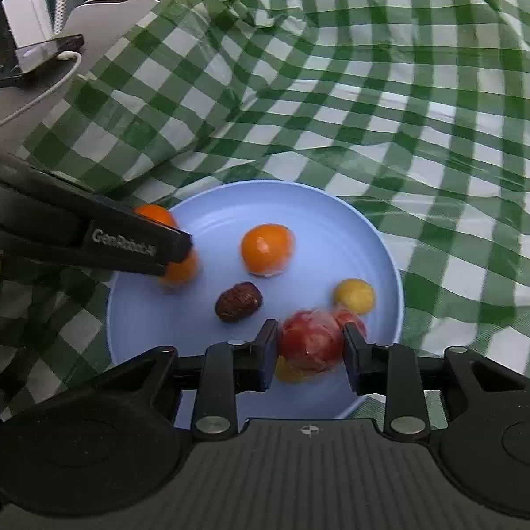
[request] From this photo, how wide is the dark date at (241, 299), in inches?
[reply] 0.9 in
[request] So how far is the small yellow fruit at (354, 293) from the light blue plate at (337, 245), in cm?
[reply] 4.8 cm
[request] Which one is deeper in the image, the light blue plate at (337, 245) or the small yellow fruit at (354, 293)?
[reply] the light blue plate
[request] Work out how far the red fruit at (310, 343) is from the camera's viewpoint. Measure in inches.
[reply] 5.1 in
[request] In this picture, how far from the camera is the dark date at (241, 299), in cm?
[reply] 20.6 cm
